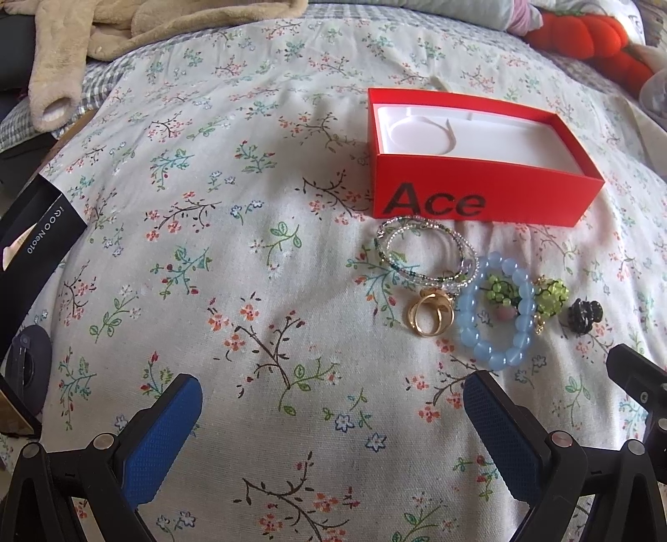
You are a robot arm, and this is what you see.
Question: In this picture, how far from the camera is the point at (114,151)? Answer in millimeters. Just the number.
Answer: 261

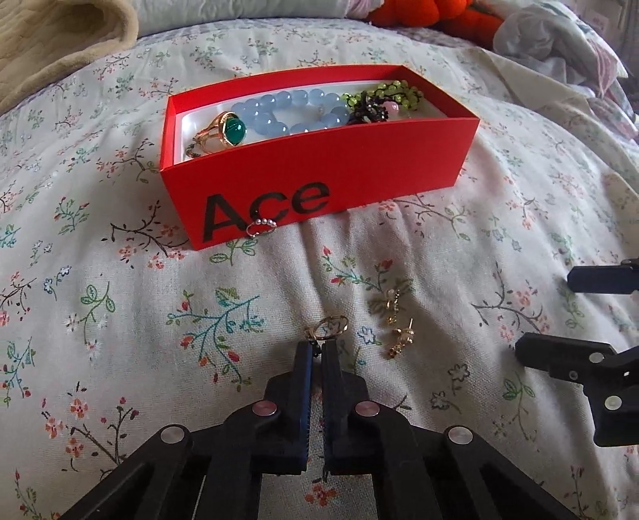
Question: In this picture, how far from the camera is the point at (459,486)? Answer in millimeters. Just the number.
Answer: 48

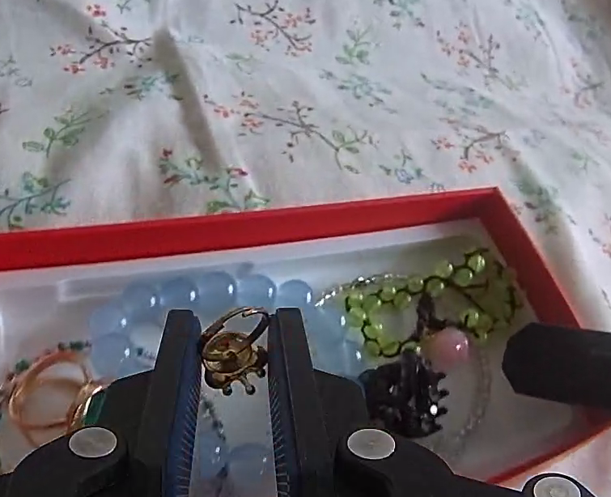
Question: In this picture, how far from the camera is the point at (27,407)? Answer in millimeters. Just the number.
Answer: 132

